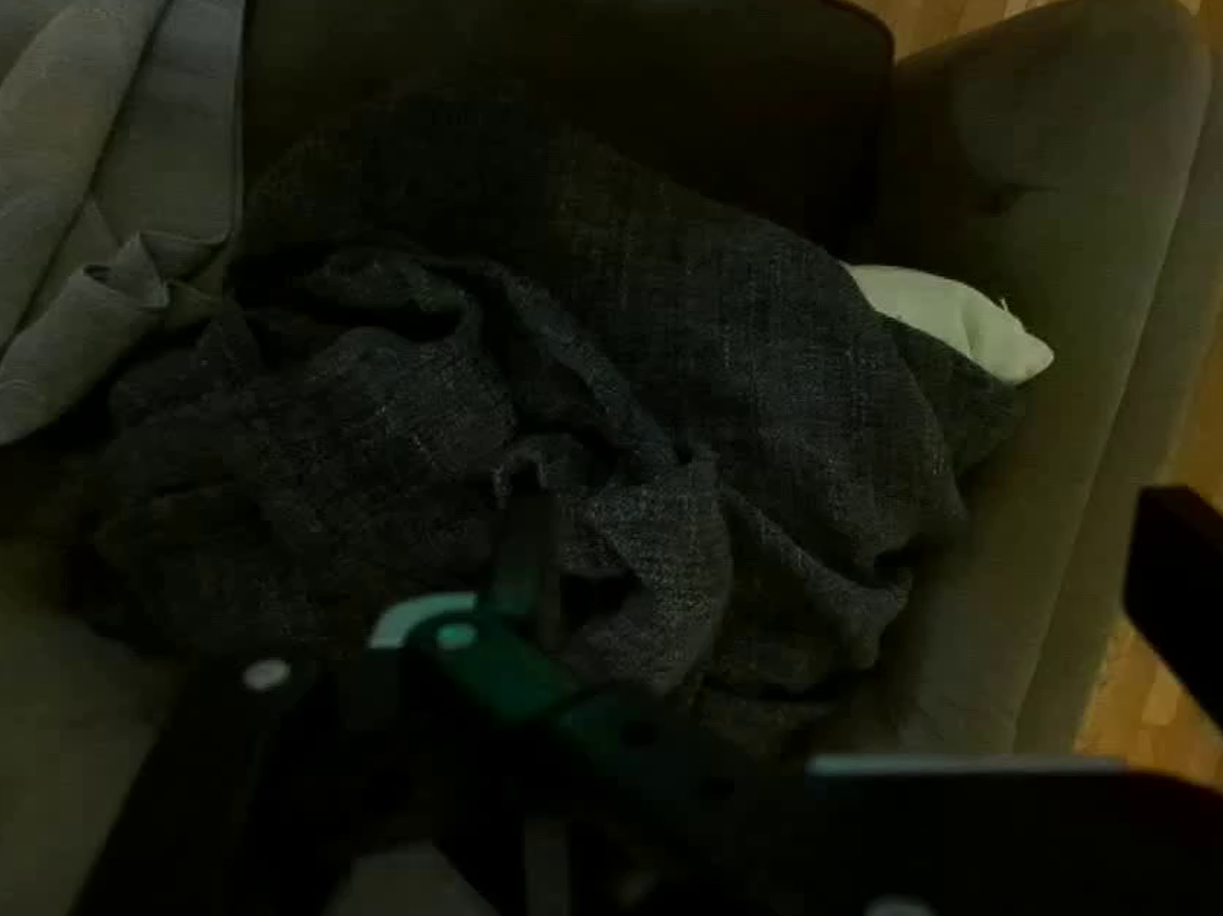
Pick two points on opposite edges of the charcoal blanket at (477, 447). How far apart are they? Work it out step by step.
Physical size ≈ 43.8 cm
Edge pixels: (226, 306), (871, 668)
Apparent size = sqrt((871 - 226)^2 + (668 - 306)^2) = 740 px
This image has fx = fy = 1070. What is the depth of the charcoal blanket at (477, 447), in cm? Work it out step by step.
Distance = focal length * physical size / apparent size = 1070 * 43.8 / 740 = 63.3 cm
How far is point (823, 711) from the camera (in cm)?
70.1
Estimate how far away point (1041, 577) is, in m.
0.686
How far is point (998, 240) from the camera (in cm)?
70.3
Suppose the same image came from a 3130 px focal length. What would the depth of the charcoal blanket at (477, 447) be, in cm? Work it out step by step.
Distance = focal length * physical size / apparent size = 3130 * 43.8 / 740 = 185.3 cm
